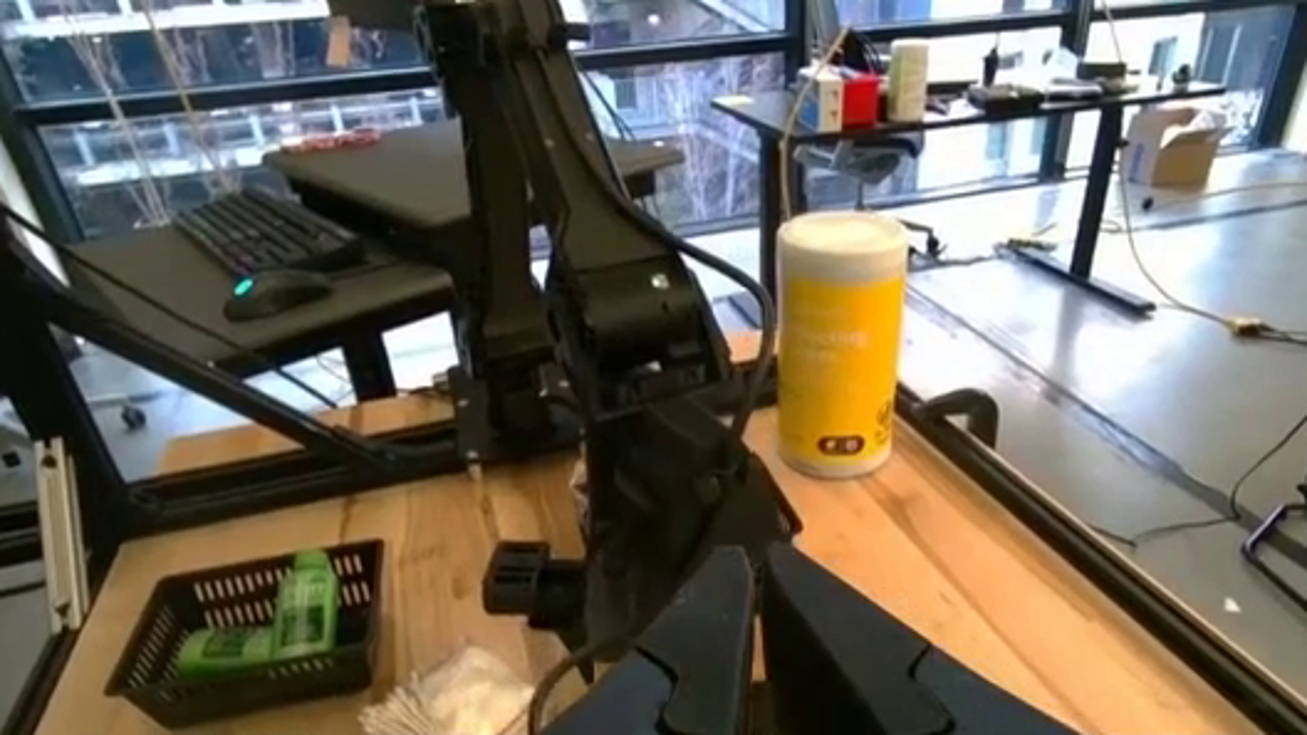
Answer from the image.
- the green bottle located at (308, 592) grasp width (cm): 4
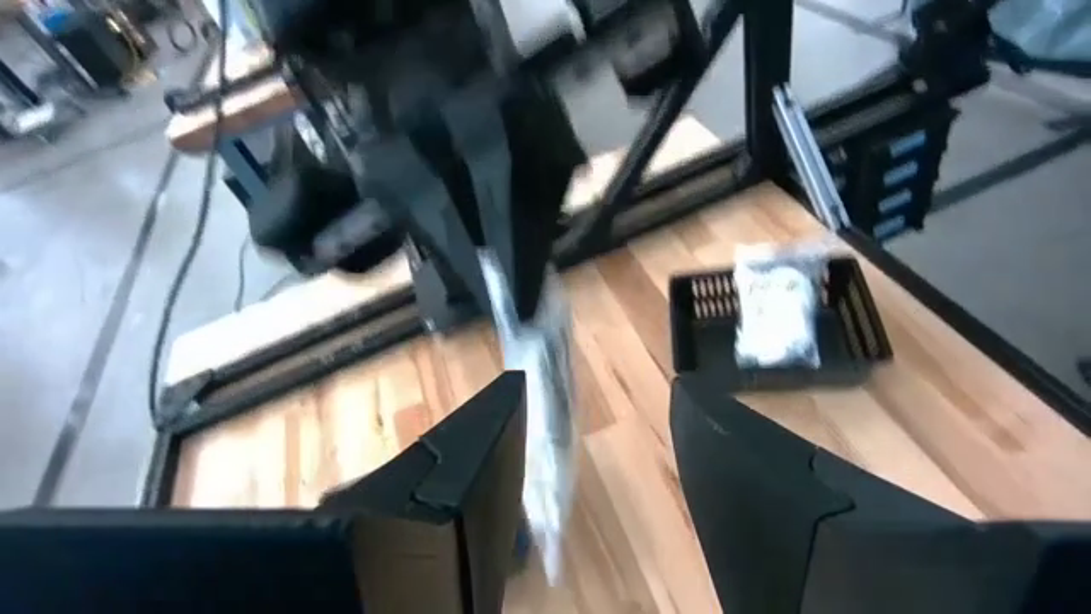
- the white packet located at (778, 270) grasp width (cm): 6
